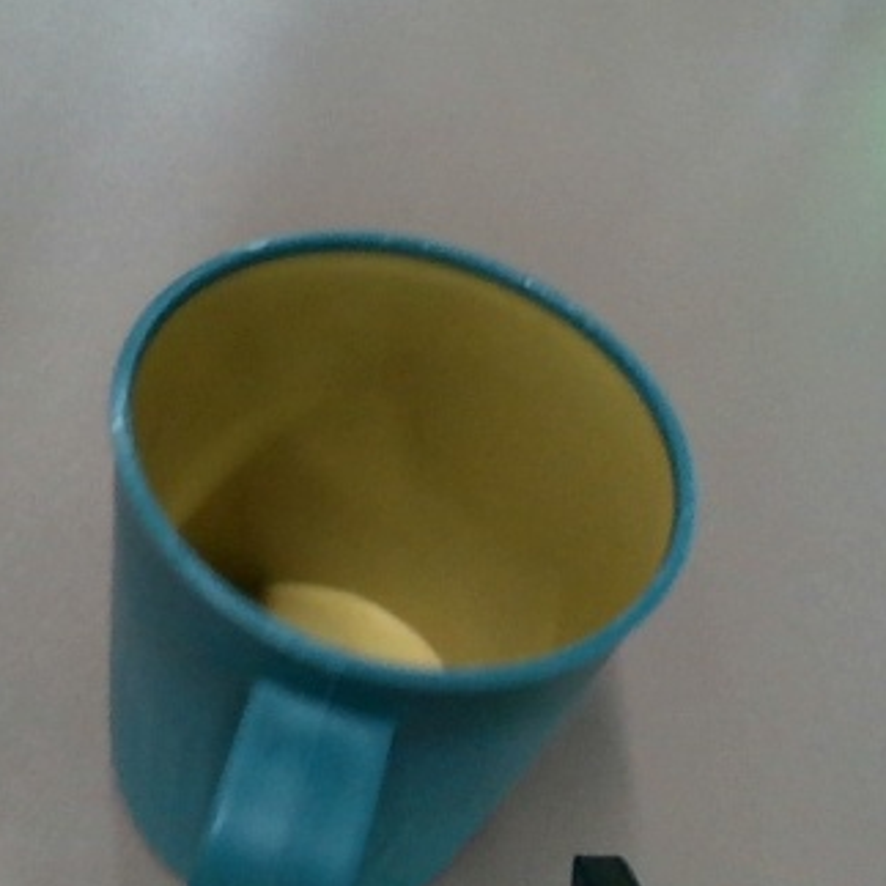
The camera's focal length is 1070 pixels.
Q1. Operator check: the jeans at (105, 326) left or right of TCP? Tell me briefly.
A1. I can't tell, because I don't see any jeans.

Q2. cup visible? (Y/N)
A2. Y

